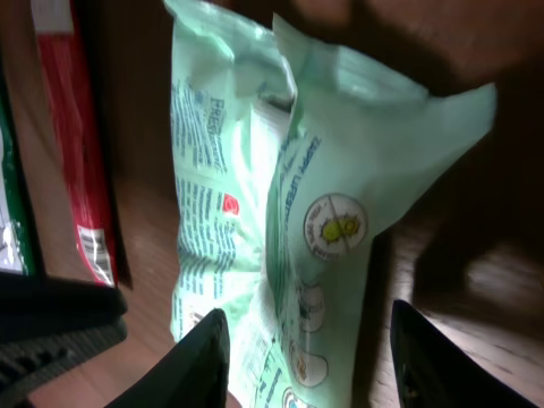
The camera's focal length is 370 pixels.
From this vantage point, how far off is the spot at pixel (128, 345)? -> 0.210 m
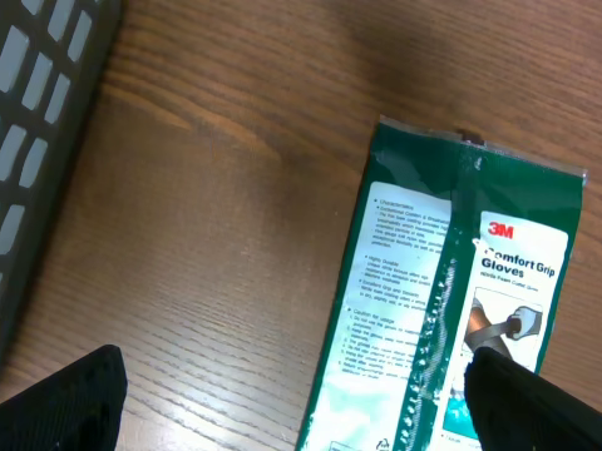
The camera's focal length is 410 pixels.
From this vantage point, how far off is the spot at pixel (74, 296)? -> 0.250 m
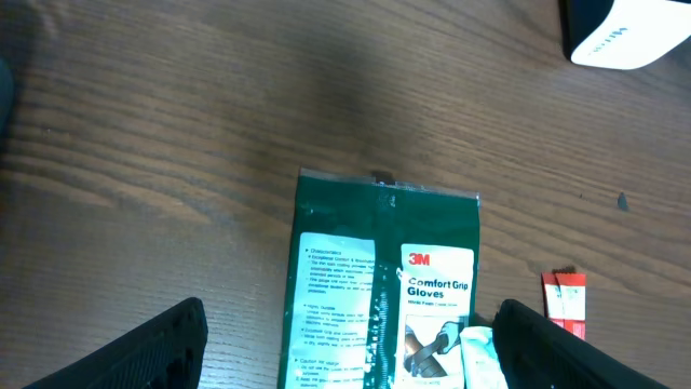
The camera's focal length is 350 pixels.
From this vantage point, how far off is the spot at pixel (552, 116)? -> 0.308 m
